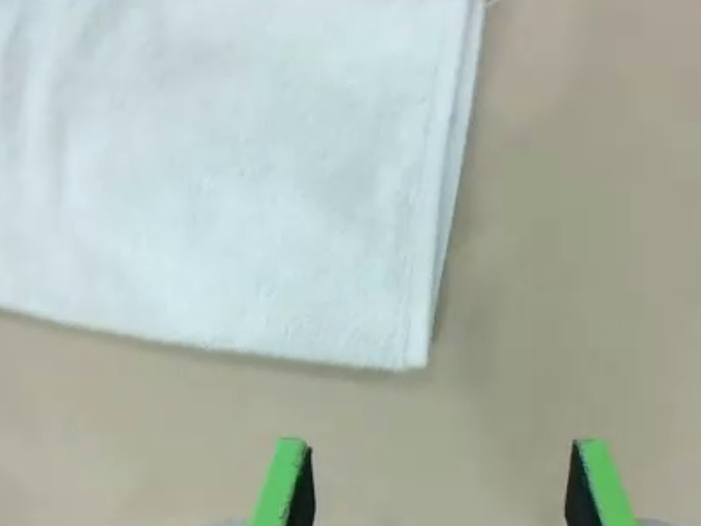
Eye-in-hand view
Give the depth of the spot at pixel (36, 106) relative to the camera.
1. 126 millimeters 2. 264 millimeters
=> 2. 264 millimeters
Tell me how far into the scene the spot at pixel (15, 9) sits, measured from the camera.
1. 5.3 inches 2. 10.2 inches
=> 2. 10.2 inches
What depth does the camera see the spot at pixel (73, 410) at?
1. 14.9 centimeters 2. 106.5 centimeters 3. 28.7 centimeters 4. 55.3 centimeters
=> 3. 28.7 centimeters
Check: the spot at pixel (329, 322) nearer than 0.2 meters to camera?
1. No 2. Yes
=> 1. No
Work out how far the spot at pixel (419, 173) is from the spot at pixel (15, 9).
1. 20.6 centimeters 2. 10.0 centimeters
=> 1. 20.6 centimeters
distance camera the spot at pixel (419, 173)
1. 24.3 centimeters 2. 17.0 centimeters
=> 1. 24.3 centimeters
